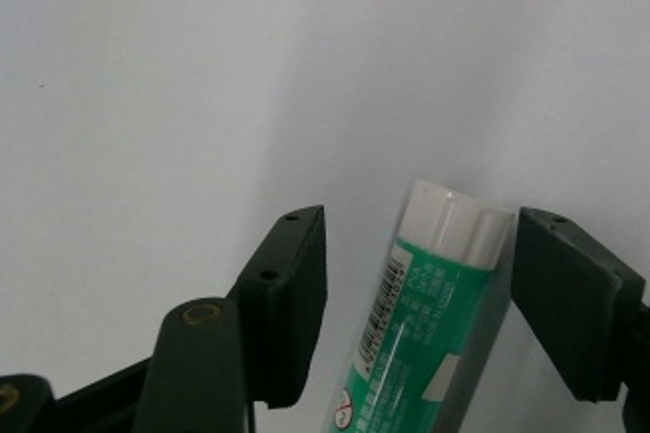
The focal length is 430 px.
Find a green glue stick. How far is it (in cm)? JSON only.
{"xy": [454, 227], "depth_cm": 9.8}
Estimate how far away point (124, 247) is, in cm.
15.6
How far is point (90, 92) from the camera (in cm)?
15.6
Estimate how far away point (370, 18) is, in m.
0.123
